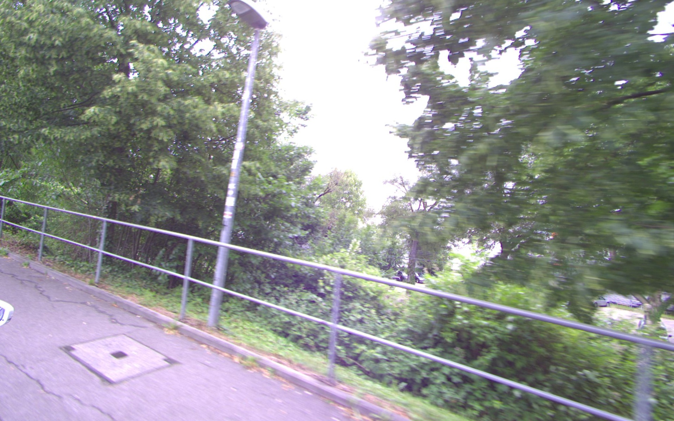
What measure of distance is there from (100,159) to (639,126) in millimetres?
6128

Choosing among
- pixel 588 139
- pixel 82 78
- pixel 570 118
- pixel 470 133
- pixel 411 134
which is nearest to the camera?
pixel 588 139

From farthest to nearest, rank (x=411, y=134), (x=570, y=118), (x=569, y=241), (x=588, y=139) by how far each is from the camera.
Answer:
(x=411, y=134)
(x=569, y=241)
(x=570, y=118)
(x=588, y=139)

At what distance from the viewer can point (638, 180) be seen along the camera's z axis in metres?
2.22

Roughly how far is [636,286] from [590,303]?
0.97m

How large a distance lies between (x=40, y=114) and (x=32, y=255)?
323 cm

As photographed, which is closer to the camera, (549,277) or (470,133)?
(549,277)

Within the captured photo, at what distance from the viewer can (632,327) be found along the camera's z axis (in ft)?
22.5

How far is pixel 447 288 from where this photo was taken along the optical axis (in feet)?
22.0

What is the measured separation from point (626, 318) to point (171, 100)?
8924mm

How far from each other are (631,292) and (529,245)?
76cm

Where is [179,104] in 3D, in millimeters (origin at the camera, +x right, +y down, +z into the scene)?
(-2197, -1532, 4781)

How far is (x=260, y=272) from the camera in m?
8.21

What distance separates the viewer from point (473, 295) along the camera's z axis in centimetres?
616

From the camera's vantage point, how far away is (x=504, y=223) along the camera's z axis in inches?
116

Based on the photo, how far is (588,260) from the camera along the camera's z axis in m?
2.18

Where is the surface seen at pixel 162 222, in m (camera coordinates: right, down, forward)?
(-2.65, 0.03, 5.22)

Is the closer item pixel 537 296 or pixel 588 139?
pixel 588 139

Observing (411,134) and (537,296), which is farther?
(411,134)

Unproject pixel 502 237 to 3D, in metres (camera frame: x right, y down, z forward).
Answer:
(1.40, 0.14, 2.96)

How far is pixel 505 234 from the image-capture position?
2947 mm

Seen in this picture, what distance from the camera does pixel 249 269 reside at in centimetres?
788

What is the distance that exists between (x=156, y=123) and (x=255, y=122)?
227 centimetres
